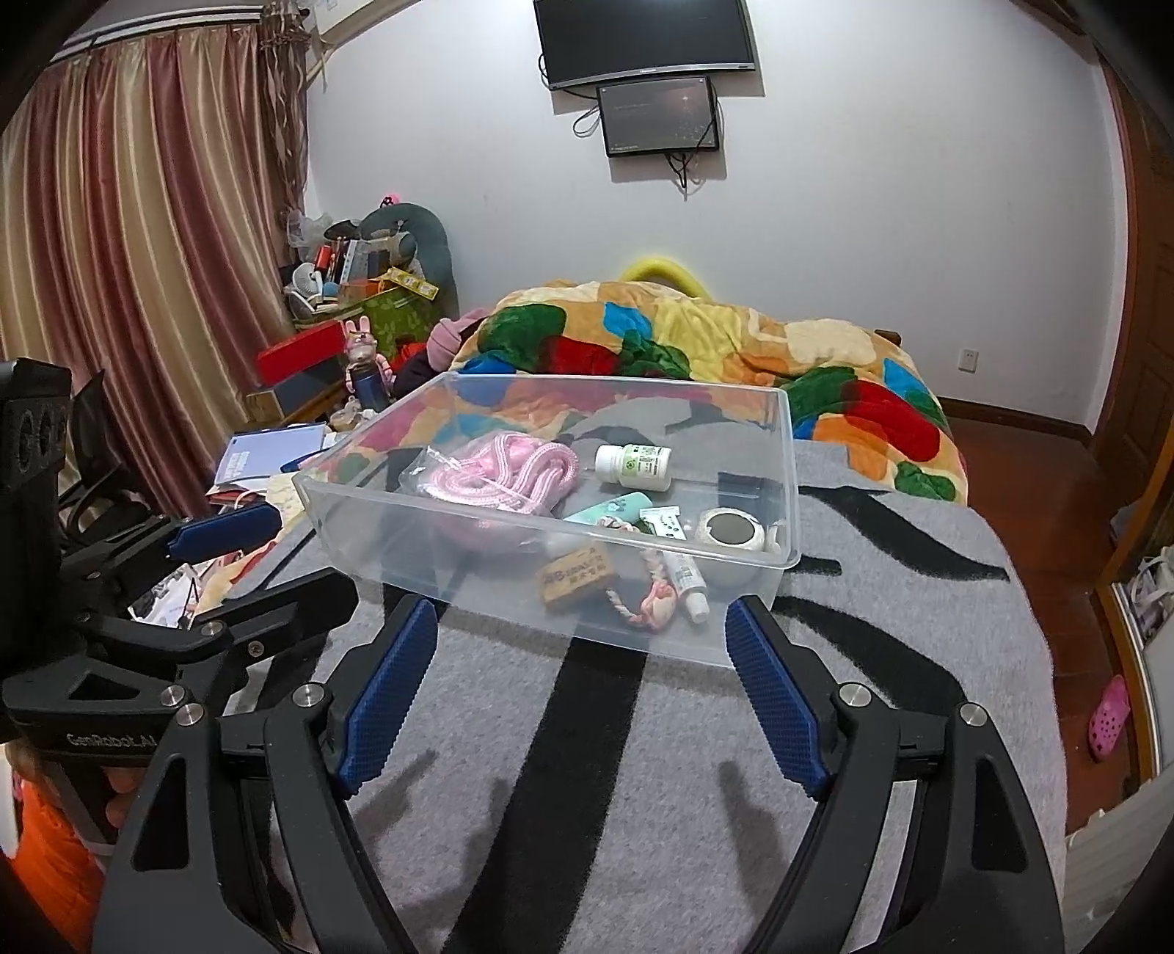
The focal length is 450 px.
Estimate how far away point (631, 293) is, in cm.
84.3
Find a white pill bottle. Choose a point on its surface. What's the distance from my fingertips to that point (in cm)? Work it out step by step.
Where the fingertips would meet: at (579, 613), depth ≈ 12.9 cm
White pill bottle: at (635, 465), depth ≈ 29.4 cm
Forward = object depth − fingertip depth = 29.4 − 12.9 = 16.5 cm
Right of the fingertips ≈ 3.8 cm
Down from the fingertips ≈ -5.1 cm
Total distance = √(forward² + right² + down²) = √(16.5² + 3.8² + (-5.1)²) = 17.7 cm
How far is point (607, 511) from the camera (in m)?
0.27
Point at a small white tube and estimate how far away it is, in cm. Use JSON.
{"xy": [690, 576], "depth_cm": 16.4}
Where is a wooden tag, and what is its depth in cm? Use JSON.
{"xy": [576, 576], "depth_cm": 18.5}
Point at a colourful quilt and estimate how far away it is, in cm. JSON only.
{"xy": [734, 345], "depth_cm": 77.7}
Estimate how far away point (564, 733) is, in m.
0.17
